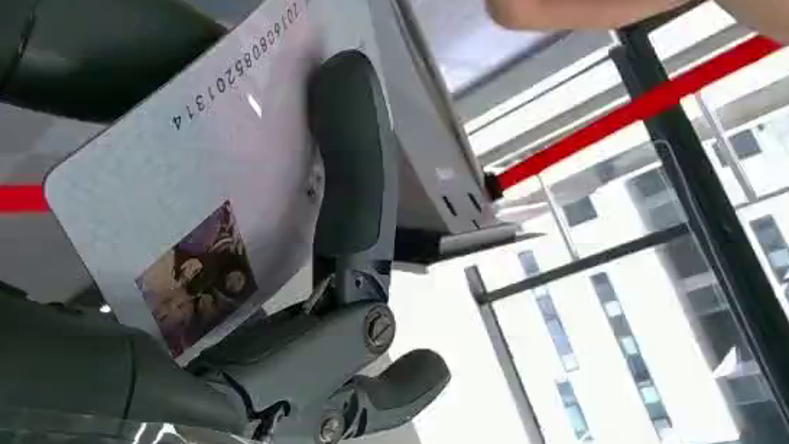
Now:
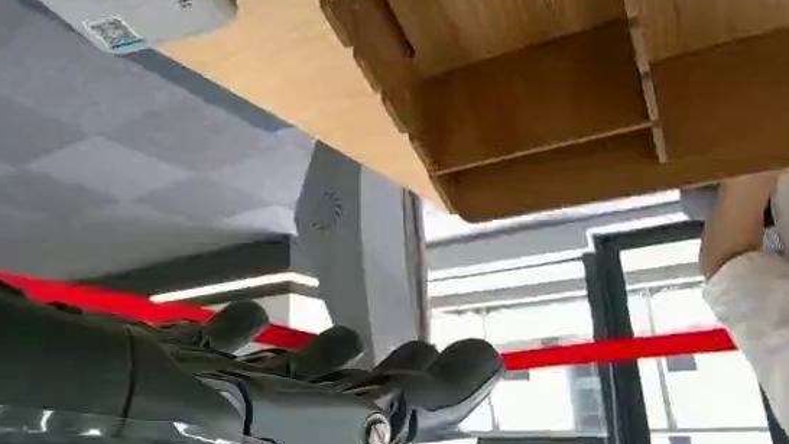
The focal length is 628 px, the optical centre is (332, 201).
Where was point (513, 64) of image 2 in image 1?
out of view
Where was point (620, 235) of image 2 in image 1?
[642, 21]
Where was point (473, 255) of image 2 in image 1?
[503, 91]
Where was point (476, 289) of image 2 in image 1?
[517, 133]
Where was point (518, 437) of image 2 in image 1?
[595, 255]
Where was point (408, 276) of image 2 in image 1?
[431, 101]
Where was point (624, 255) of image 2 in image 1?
[654, 37]
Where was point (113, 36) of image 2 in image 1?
out of view
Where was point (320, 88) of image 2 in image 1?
out of view
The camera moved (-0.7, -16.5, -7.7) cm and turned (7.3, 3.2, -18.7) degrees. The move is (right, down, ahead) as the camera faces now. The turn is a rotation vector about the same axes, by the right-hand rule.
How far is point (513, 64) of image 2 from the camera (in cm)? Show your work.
Match in image 1: out of view, so can't triangulate
Depth by eye ≈ 29.2 cm
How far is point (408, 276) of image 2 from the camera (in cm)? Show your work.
Match in image 1: (431, 101)
Lens distortion: small
Corrected for the turn = (431, 101) rotated by (-7.3, -3.2, 18.7) degrees = (409, 212)
Shift in y = 212 − 276 = -64 px
Pixels from centre = 212 − 201 = 11 px
Depth = (focal length × move down − pixels from centre × move ahead) ÷ shift = (628 × (-16.5) − 11 × (-7.7)) ÷ (-64) = (-10362 − (-84.7)) ÷ (-64) = -10277.3 ÷ (-64) = 160.6 cm
